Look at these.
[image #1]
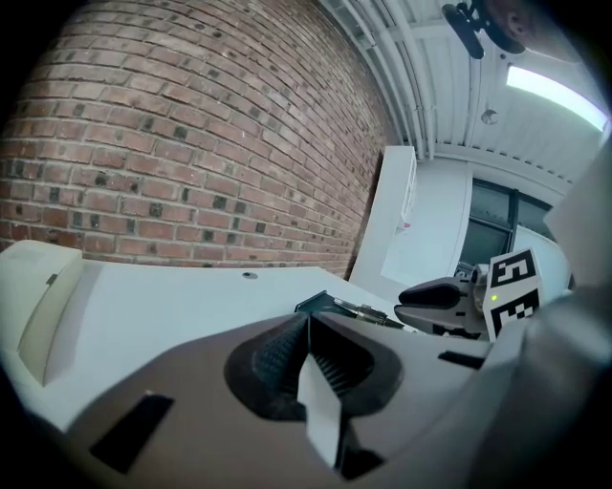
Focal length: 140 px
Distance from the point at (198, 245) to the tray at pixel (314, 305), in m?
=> 0.421 meters.
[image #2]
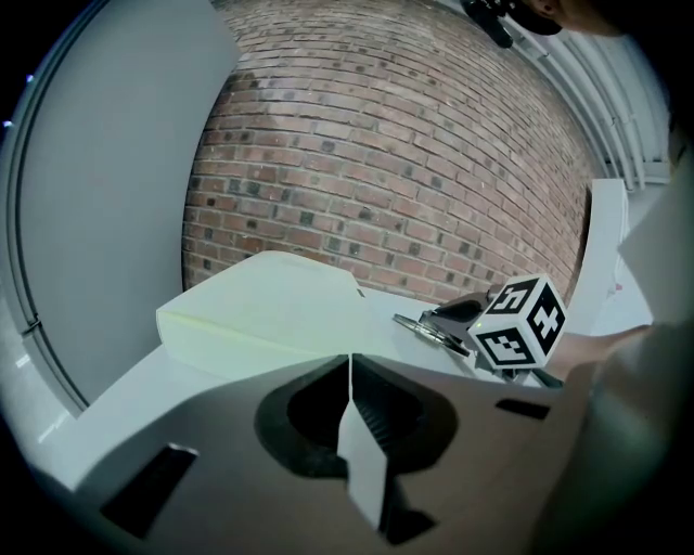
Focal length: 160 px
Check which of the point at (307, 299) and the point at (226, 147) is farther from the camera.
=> The point at (226, 147).
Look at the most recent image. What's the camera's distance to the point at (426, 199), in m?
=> 0.478 meters.
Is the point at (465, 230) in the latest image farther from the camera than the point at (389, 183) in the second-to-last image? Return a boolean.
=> False
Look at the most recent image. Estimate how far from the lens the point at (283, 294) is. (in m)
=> 0.207 meters.
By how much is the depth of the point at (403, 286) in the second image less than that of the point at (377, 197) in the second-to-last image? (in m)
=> 0.615 meters.
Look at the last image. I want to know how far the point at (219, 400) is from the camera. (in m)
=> 0.044 meters.
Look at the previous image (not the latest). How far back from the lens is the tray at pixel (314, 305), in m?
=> 0.301 meters.
